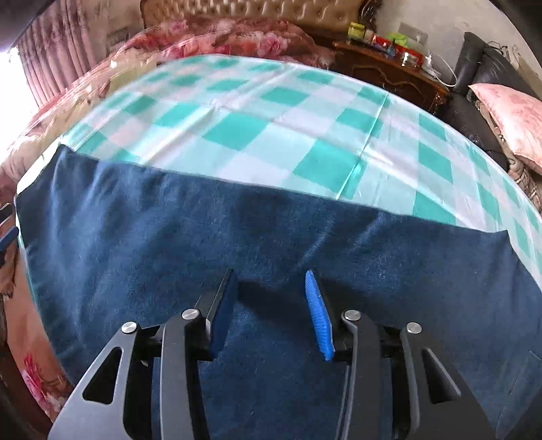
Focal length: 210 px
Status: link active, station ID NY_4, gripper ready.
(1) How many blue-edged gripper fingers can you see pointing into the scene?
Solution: You can see two gripper fingers.
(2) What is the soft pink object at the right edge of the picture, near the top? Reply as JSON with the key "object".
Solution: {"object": "pillow"}
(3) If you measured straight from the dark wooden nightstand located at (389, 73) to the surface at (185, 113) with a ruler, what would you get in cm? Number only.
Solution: 88
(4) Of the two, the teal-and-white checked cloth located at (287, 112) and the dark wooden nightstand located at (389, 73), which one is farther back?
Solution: dark wooden nightstand
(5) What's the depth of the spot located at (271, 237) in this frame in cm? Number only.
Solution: 13
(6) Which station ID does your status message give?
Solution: The station ID is NY_4.
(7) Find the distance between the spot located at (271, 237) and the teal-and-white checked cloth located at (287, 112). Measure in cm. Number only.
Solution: 18
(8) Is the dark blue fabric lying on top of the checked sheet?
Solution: Yes, it is.
